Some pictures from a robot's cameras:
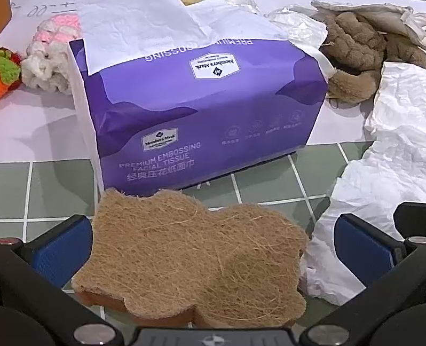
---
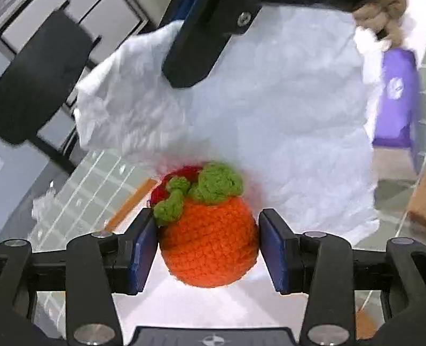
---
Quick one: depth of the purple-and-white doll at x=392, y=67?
38.6 cm.
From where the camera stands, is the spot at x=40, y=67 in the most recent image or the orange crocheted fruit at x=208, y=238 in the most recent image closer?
The orange crocheted fruit at x=208, y=238 in the most recent image.
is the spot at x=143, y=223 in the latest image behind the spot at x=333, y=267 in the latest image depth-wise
Yes.
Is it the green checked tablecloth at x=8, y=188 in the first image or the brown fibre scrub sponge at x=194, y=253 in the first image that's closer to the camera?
The brown fibre scrub sponge.
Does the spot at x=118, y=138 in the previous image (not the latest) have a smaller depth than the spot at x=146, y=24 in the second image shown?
Yes.
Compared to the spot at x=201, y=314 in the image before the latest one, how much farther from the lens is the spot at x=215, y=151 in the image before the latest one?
6.3 cm.
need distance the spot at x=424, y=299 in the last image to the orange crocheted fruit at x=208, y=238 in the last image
7.6 cm.
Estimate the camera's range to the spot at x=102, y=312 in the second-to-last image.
19.7 cm.
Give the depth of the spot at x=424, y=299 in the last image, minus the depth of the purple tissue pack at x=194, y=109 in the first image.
-14.5 cm.
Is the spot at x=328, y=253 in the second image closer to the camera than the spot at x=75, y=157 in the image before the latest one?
Yes.
